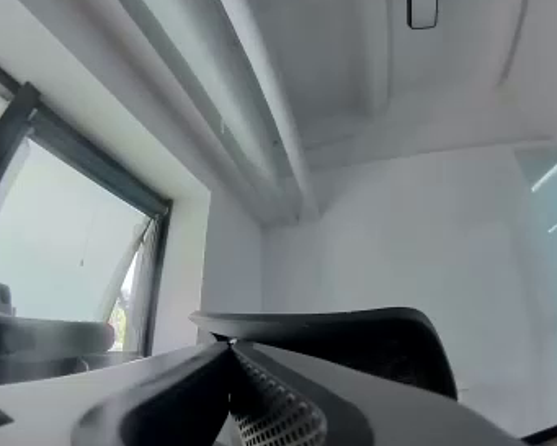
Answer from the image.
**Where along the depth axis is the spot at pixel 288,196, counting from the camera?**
74 inches

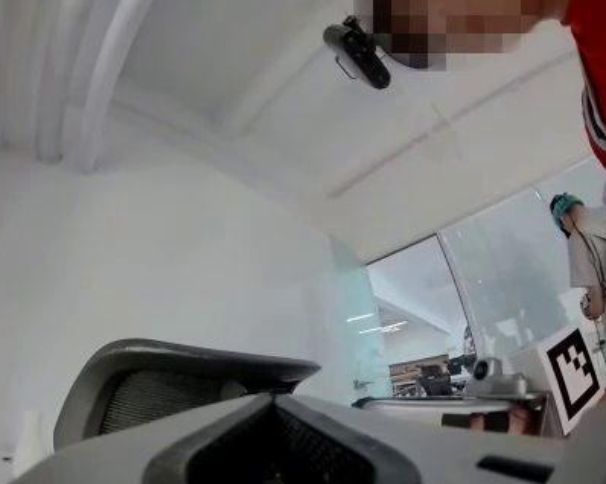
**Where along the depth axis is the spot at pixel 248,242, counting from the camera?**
64 inches

